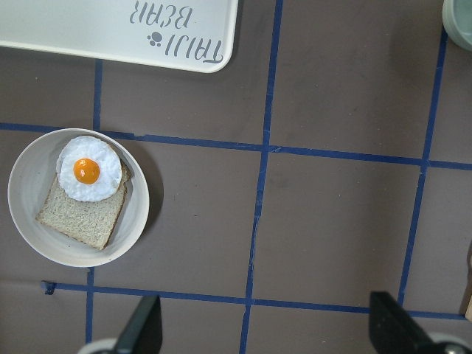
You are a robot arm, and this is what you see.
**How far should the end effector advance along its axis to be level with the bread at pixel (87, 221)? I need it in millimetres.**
approx. 329 mm

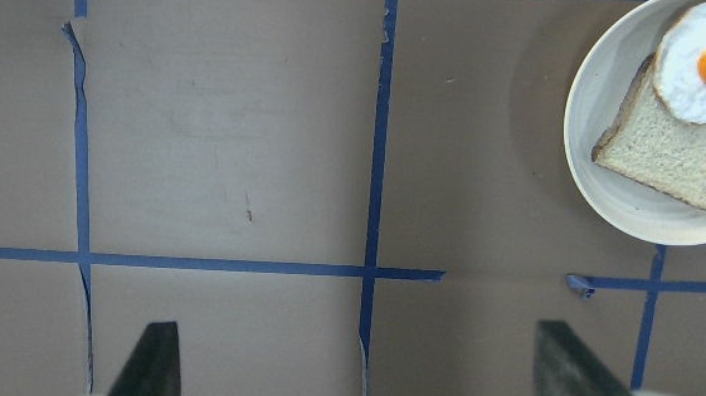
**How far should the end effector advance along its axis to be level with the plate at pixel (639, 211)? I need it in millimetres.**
approx. 310 mm

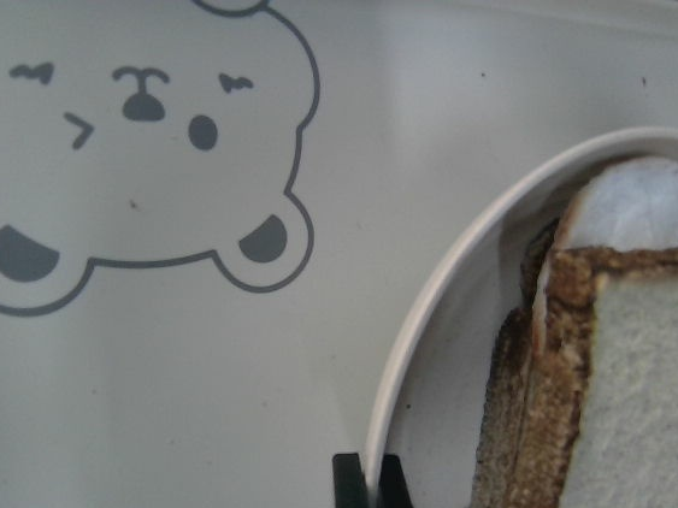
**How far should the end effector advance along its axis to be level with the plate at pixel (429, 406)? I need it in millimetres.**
approx. 35 mm

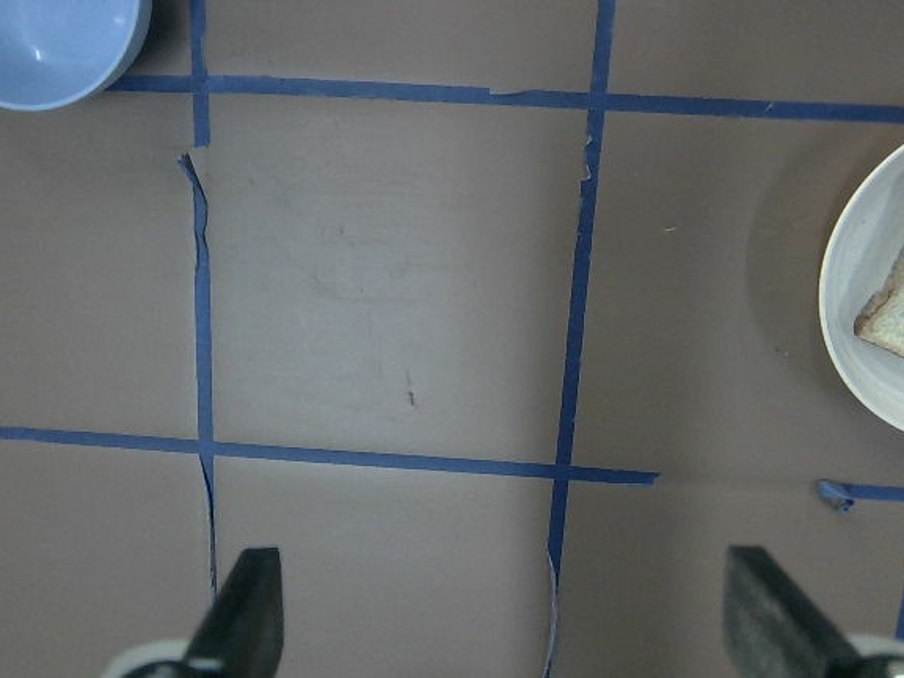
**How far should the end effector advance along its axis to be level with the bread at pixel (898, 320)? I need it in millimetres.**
approx. 277 mm

